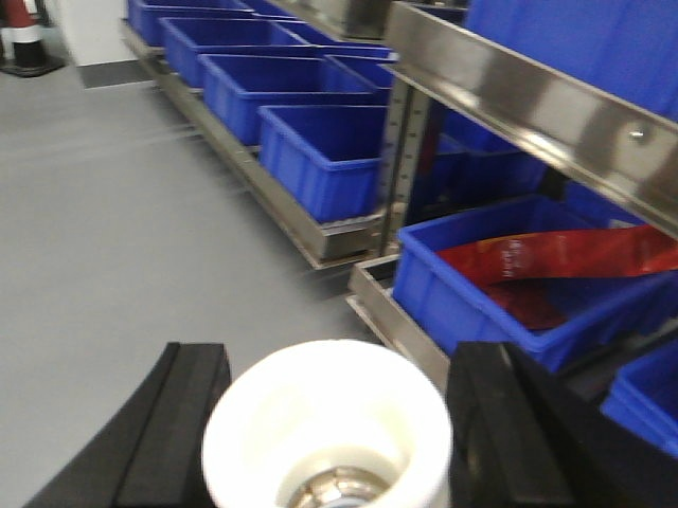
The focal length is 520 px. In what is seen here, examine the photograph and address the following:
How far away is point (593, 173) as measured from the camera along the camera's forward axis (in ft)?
2.138

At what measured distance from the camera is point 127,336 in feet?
4.326

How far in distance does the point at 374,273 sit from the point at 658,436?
694 millimetres

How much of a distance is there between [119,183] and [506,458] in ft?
6.579

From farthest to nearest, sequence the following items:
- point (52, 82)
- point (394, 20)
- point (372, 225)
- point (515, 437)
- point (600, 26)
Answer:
point (52, 82) → point (372, 225) → point (394, 20) → point (600, 26) → point (515, 437)

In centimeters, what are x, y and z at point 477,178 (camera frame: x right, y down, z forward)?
(41.1, -17.3, 155.5)

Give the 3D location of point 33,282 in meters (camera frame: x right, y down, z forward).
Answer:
(-0.869, 0.130, 1.506)

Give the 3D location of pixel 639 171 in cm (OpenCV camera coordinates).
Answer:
(34.2, -7.4, 60.1)

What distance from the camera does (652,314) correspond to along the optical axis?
1.148 metres

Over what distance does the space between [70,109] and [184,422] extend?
8.912ft

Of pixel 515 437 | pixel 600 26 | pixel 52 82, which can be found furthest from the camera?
pixel 52 82

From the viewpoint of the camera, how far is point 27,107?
95.75 inches

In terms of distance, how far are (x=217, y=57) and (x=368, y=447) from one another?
2.031 metres

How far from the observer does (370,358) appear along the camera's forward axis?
110mm

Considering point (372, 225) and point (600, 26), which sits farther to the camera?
point (372, 225)

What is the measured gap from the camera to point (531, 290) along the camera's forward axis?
123.1 centimetres

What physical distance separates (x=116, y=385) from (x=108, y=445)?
1.320 meters

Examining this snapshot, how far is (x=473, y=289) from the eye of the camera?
3.227 ft

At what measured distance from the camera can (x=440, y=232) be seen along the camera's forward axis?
1.189 m

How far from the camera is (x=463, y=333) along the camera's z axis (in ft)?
3.382

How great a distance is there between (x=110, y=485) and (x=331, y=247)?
4.505 ft

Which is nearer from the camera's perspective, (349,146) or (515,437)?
(515,437)

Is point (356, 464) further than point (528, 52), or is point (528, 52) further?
point (528, 52)
